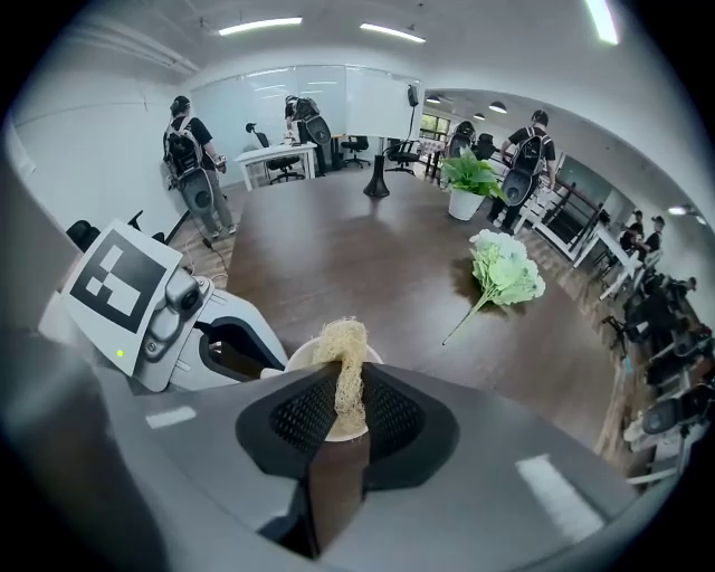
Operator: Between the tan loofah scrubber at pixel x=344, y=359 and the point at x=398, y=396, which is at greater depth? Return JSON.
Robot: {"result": "tan loofah scrubber at pixel x=344, y=359"}
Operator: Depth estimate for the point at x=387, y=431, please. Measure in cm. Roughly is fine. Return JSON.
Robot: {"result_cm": 7}
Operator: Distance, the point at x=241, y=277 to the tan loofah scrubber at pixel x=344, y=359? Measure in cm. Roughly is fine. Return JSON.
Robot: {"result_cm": 30}
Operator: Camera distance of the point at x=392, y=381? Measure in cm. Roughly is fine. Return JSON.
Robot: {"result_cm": 8}
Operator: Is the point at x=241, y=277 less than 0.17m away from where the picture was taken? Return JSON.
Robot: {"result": false}
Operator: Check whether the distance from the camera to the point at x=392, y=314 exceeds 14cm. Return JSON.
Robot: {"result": true}
